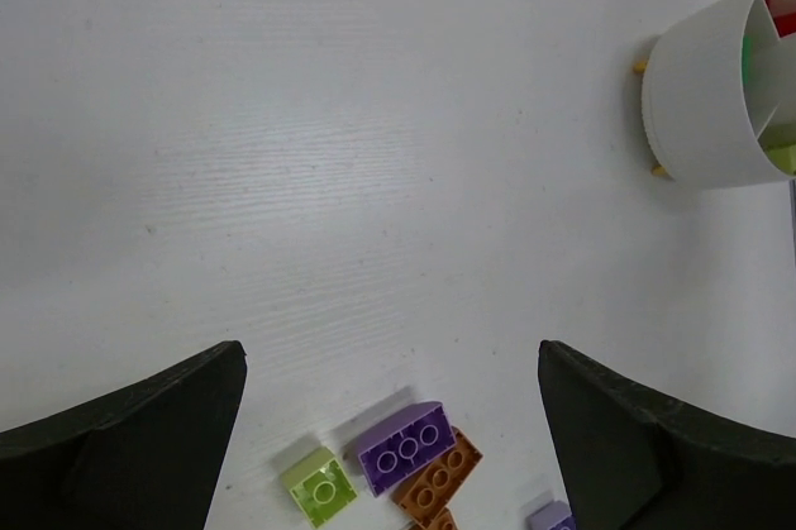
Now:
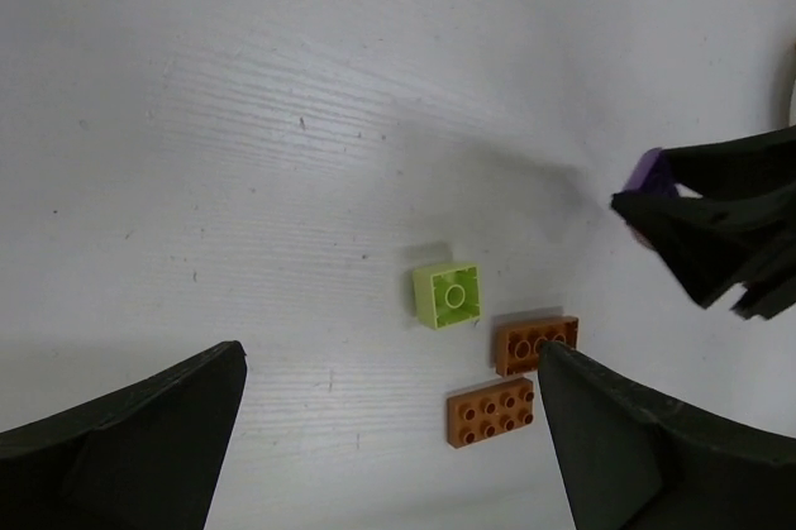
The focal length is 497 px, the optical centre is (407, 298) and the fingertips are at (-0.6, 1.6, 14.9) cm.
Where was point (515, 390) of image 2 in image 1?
[433, 526]
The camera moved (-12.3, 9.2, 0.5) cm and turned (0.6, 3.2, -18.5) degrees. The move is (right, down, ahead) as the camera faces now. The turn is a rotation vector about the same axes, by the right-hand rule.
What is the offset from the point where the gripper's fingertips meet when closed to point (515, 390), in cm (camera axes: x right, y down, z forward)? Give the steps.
Same point in image 1: (433, 526)
Lens distortion: small
With the camera's turn undone = (433, 526) rotated by (-0.6, -3.2, 18.5) degrees = (331, 525)
Disparity in x = 331 - 515 = -184 px
Pixels from centre = 331 - 407 = -76 px
Depth = (focal length × move right - pixels from centre × move ahead) / disparity = (497 × (-12.3) - (-76) × 0.5) / (-184) = (-6113.1 - (-38)) / (-184) = -6075.1 / (-184) = 33.0 cm
Right of the camera = (x - centre x) × depth / focal length = (515 - 407) × 33.0 / 497 = 7.2 cm
Down from the camera = (y - centre y) × depth / focal length = (390 - 298) × 33.0 / 497 = 6.1 cm
From the fingertips = (right, down, depth) - fingertips = (7.2, 6.1, 33.0) - (-0.6, 1.6, 14.9) = (7.8, 4.5, 18.1) cm
Between the fingers? no
